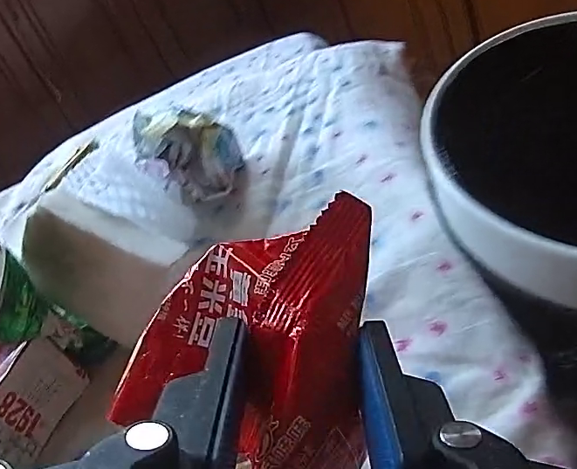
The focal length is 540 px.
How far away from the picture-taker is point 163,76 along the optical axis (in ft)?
5.12

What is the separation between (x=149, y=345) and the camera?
0.13 meters

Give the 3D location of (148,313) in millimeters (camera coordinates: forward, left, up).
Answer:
(234, 62, -36)

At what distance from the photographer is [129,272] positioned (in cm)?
22.7

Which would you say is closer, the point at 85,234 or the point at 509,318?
the point at 509,318

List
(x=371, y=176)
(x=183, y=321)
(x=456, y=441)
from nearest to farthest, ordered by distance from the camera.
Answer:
1. (x=456, y=441)
2. (x=183, y=321)
3. (x=371, y=176)

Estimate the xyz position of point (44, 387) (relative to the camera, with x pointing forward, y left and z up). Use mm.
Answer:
(236, 118, -76)

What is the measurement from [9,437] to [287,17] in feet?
4.76

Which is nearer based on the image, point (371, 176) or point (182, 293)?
point (182, 293)

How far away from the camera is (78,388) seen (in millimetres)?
252

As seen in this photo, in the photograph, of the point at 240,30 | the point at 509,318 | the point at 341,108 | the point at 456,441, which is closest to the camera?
the point at 456,441

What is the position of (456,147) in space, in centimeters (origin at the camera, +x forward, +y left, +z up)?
(25.6, -8.3, 4.3)

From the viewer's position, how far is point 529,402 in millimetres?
166

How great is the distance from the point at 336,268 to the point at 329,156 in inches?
7.47

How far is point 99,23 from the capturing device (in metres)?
1.40

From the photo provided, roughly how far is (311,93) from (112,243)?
0.20 metres

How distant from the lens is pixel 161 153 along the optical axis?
0.30 m

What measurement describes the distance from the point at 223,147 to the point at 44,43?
1.33 m

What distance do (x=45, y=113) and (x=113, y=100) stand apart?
211 mm

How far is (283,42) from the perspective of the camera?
2.060 feet

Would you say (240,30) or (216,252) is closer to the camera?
(216,252)

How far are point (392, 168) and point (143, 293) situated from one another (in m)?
0.14

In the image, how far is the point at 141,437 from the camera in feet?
0.24
